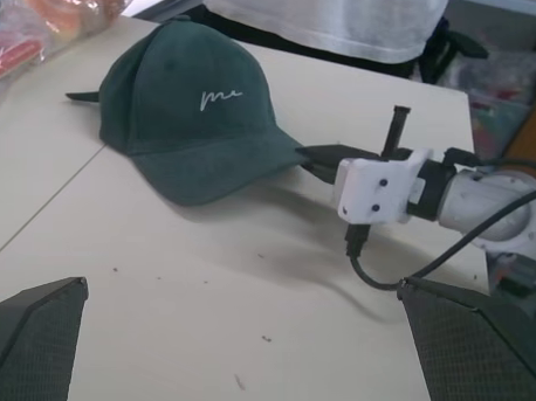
Input: Image question: is the white shirt @ x=380, y=16 up or down from the dark green cap @ x=185, y=98?
Output: up
Input: Which horizontal direction does the dark green cap @ x=185, y=98 take toward the white shirt @ x=380, y=16 in this image, right or left?
Output: right
Input: Is the dark green cap @ x=185, y=98 too wide for a parallel gripper with a 7.3 centimeters stroke? Reply YES or NO.
Output: YES
Input: With the dark green cap @ x=185, y=98 as the destination, does the white shirt @ x=380, y=16 travel closer to the camera or farther from the camera?
Output: closer
